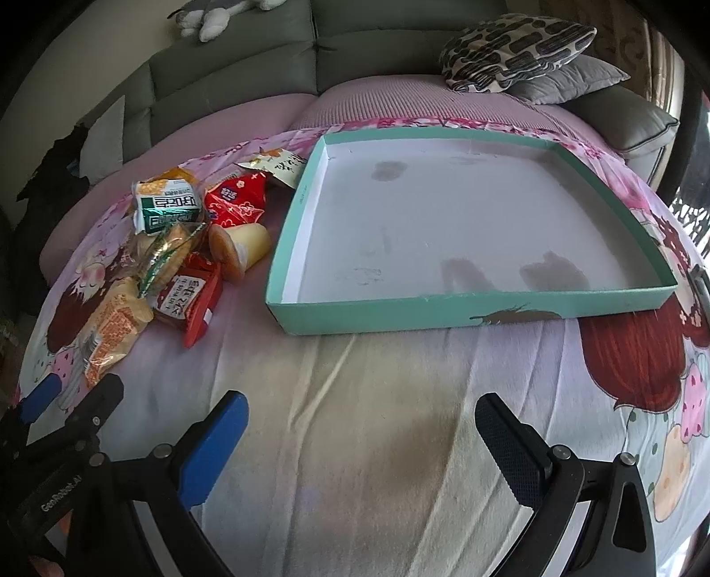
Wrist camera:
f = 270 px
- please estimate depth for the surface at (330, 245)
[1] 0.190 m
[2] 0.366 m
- 1
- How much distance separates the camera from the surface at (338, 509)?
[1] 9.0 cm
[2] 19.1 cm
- 1
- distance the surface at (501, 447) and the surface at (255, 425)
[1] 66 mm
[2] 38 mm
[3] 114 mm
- 3
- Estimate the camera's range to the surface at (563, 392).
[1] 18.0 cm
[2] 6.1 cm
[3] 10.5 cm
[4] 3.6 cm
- 3
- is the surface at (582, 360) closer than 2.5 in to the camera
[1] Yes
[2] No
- 2
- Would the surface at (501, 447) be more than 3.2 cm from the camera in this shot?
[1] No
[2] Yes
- 2
